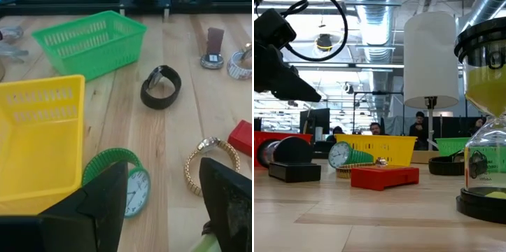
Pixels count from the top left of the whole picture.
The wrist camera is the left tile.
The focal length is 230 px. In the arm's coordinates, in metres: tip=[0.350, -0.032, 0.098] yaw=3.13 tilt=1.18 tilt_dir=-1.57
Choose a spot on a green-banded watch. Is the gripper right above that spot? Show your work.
Green-banded watch: pixel (139, 192)
Where the gripper would land: (162, 250)
Error right in the picture ≈ -0.018 m
Error up in the picture ≈ 0.040 m
Picture right, in the arm's axes = (cos(yaw), sin(yaw)) = (cos(3.13), sin(3.13)) = (-1.000, 0.012)
Picture up, in the arm's axes = (-sin(yaw), cos(yaw)) = (-0.012, -1.000)
Move = error right · picture right + error up · picture up = -0.018 · (-1.000, 0.012) + 0.040 · (-0.012, -1.000) = (0.018, -0.040) m
Goal = tip + move = (0.350, -0.032) + (0.018, -0.040) = (0.368, -0.072) m
Distance to move = √(0.018² + (-0.040)²) = 0.044 m
Lined up (within 0.02 m)? 0.044 ≥ 0.02, so no
